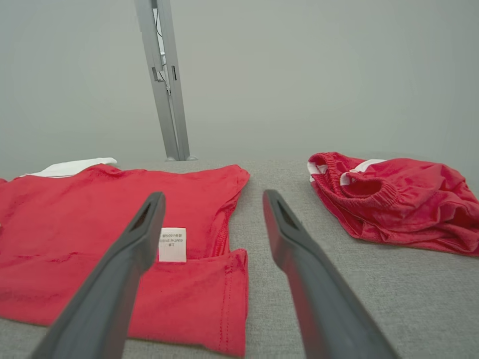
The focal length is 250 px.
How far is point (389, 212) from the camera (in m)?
0.23
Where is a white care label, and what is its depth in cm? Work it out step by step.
Location: (173, 235)
Edge pixels: (172, 228), (172, 261)
Size in the image = 261 - 228 = 33 px
True size ≈ 3.2 cm
Depth = focal length · true size / size in the image = 250 · 3.2 / 33 = 24.2 cm
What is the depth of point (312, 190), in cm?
33.3
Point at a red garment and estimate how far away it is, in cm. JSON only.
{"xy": [401, 201], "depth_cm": 22.0}
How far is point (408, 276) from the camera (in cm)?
21.1
